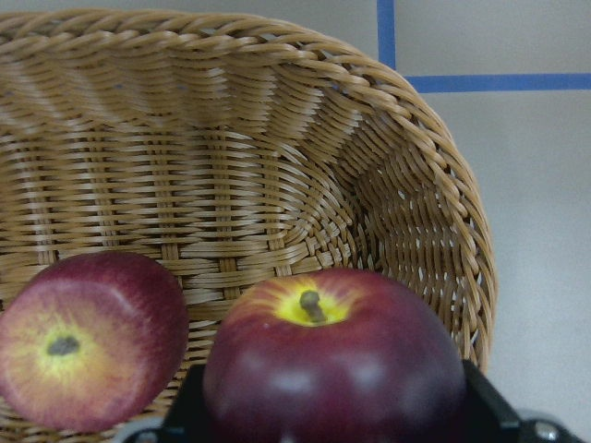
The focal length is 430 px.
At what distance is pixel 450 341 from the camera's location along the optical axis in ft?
0.436

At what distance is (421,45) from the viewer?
0.833 feet

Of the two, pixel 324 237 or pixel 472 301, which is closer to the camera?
pixel 472 301

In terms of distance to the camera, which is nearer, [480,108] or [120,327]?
[120,327]

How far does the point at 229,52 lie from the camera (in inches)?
7.26

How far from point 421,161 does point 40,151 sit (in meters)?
0.199

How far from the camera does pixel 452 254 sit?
20.1 cm

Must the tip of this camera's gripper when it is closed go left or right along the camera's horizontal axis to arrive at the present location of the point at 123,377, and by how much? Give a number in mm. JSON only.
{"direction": "left", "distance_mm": 81}

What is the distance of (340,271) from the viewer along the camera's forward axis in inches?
5.85

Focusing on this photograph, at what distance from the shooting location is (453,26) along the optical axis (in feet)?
0.838

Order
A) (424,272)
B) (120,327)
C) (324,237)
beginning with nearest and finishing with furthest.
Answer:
(120,327), (424,272), (324,237)

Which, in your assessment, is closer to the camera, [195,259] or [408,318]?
[408,318]

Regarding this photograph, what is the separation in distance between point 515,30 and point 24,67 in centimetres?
26.6

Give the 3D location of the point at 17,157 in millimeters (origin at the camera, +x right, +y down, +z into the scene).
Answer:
(-151, -35, 230)

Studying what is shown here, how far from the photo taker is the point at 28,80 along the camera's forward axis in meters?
0.195

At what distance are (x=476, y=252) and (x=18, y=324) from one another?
195 millimetres

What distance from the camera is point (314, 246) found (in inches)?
9.69

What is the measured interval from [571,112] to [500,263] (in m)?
0.103

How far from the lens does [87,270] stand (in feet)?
0.584

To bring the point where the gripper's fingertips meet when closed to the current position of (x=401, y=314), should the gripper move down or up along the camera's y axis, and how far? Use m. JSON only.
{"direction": "up", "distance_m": 0.030}

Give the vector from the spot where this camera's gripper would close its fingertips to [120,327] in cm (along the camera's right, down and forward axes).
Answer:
(-8.2, -1.6, 1.0)

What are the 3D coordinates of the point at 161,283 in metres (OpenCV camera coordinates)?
(-0.063, 0.029, 0.198)

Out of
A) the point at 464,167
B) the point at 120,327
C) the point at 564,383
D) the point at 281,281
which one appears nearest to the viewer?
the point at 281,281

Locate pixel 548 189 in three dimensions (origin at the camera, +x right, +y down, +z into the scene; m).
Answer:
(0.155, -0.020, 0.266)

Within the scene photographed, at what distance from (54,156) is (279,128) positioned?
0.123 meters

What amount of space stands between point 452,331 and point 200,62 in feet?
0.556

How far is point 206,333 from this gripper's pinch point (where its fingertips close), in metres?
0.102
